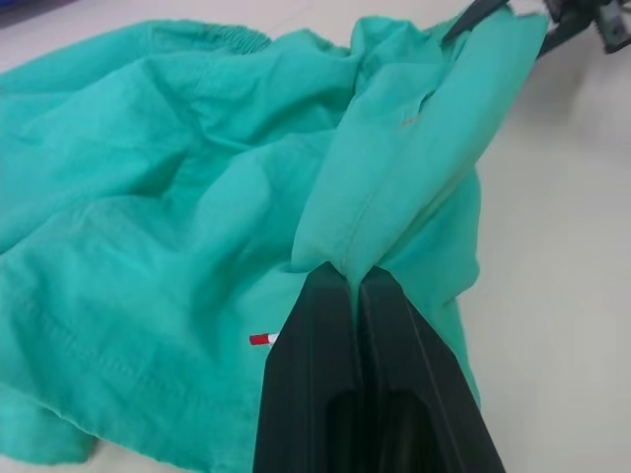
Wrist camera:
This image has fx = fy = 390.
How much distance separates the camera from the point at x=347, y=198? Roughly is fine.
11 centimeters

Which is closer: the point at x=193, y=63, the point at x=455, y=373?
the point at x=455, y=373

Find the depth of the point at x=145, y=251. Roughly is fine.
14 centimeters

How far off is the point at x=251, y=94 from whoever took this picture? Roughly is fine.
20 centimeters

